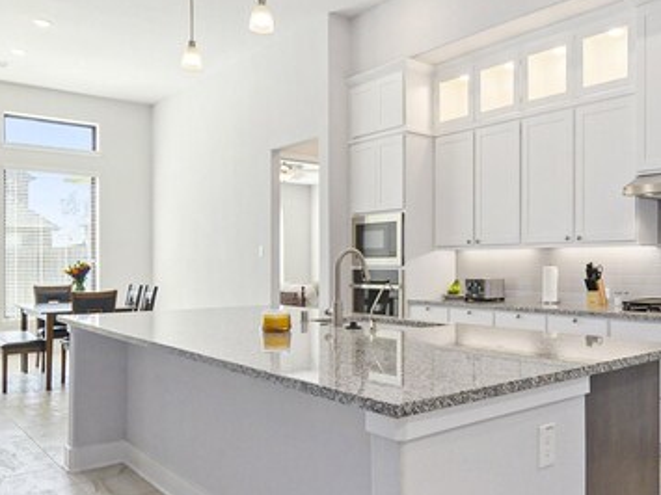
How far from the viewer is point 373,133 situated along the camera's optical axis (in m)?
5.40

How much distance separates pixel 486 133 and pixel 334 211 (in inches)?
59.5

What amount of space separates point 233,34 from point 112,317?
12.4 feet

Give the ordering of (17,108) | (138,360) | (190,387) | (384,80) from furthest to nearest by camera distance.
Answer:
(17,108)
(384,80)
(138,360)
(190,387)

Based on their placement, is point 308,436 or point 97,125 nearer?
point 308,436

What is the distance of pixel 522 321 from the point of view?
4205 millimetres

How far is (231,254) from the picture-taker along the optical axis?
7368 mm

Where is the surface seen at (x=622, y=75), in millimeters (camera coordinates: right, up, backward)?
(1884, 1111, -3962)

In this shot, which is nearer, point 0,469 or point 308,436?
point 308,436

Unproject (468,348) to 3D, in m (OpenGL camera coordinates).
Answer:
(0.47, -0.34, -2.12)

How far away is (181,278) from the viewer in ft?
27.7

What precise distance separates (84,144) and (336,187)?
483 cm

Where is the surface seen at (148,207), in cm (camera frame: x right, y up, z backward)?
(-252, 56, -932)

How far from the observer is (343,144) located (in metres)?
5.69

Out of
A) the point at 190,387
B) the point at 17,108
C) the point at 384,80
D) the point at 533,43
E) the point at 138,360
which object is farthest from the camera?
the point at 17,108

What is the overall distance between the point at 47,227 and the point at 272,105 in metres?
3.86

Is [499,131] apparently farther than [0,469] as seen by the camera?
Yes

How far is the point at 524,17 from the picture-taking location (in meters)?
4.24

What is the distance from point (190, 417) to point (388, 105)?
313cm

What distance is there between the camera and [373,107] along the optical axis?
5.44 meters

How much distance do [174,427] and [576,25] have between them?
11.5 ft

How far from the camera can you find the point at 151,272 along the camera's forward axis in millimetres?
9263

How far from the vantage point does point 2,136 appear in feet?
27.4
